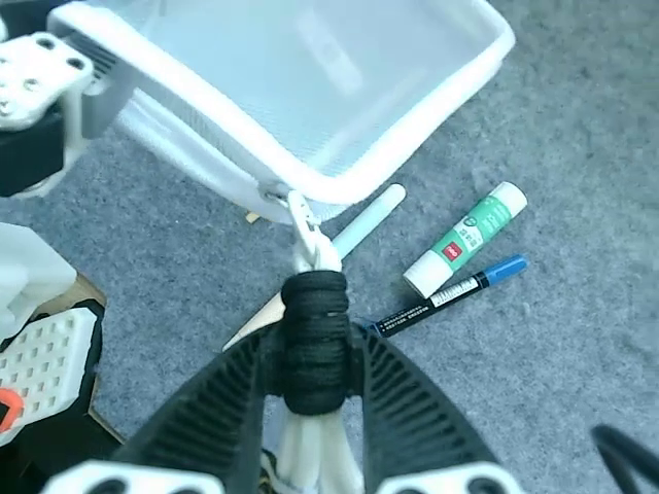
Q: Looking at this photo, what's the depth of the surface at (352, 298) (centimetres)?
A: Its depth is about 27.6 centimetres.
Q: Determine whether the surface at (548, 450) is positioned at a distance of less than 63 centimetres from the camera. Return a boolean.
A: True
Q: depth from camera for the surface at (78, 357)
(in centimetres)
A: Its depth is about 26.1 centimetres.
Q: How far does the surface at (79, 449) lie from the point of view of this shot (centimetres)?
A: I'd estimate 26.6 centimetres.
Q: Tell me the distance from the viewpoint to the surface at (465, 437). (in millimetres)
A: It's 86 millimetres away.
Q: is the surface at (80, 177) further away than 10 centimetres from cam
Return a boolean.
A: True
